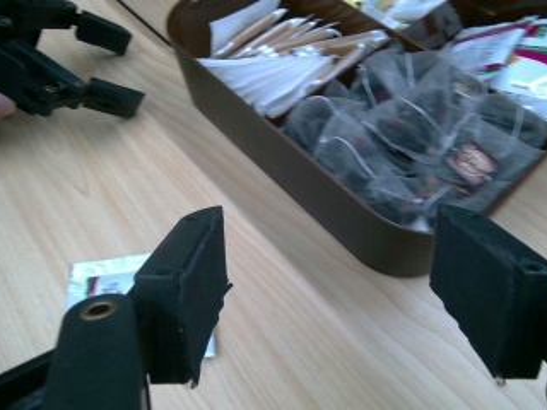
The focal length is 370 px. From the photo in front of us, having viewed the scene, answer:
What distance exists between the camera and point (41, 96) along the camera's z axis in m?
0.249

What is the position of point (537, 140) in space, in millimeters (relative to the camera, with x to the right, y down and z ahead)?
(152, -37, 203)

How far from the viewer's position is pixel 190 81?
27.3 cm

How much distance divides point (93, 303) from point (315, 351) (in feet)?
0.530

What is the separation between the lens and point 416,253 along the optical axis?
189 millimetres

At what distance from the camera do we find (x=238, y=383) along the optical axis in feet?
0.662

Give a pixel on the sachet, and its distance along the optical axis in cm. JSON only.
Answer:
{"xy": [110, 279], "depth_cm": 23.6}

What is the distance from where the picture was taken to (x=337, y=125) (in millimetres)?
217

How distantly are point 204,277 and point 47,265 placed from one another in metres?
0.209

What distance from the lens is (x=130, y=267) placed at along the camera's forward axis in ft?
0.782

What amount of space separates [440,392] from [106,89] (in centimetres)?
28.7

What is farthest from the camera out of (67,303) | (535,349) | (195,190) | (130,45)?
(130,45)

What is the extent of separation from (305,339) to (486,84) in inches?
7.48

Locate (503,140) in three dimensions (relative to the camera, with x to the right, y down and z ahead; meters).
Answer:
(0.131, -0.037, 0.203)

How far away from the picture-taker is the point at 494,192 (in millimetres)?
186

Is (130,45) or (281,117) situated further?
(130,45)

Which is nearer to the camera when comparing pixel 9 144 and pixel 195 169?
pixel 195 169

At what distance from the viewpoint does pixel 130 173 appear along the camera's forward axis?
27.7 centimetres
